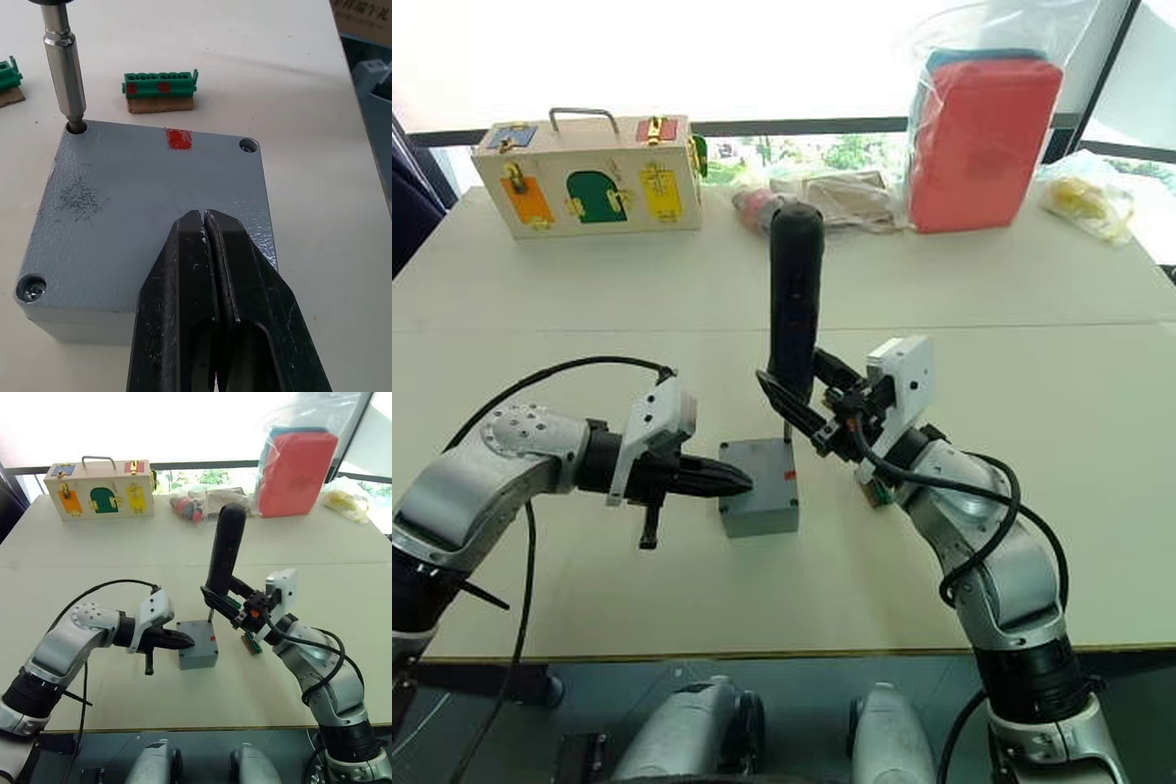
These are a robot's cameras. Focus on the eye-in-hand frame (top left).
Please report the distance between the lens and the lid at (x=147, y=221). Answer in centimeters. Approximately 10.3 cm.
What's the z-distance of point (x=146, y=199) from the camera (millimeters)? Its depth is about 107 mm.
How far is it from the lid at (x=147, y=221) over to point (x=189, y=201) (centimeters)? They're about 1.6 cm apart.
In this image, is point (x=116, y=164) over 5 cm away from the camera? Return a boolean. true
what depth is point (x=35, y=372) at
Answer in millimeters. Around 119 mm.
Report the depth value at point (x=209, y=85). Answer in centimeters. Its depth is about 23.4 cm.
